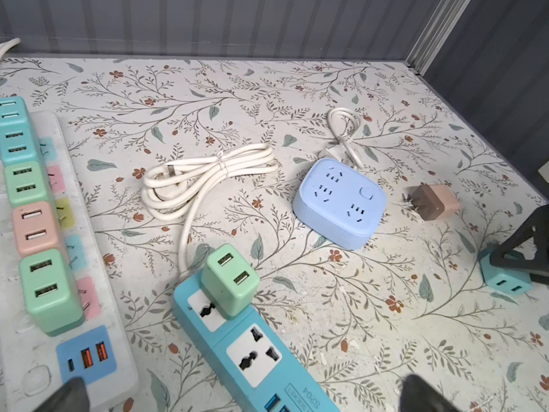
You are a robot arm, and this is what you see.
If the photo were rotated 180 degrees, which side would the long white power strip end up on, right or left? Right.
Does the long white power strip miss out on being the less distant of it and the light-blue cube socket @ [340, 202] from the lens? No.
If the only one of the light-blue cube socket and the long white power strip left unmoved is the one nearest the lens, is the long white power strip left unmoved? Yes.
If you crop this photo a little at a time from the top edge, which of the long white power strip or the teal plug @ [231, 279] gets cut off first? The teal plug.
Which direction, right or left as seen by the camera, moves the long white power strip horizontally farther from the teal plug? Left.
After a vertical cut through the gripper's center, which piece, left or right, should I keep to hold on to the light-blue cube socket? Right.
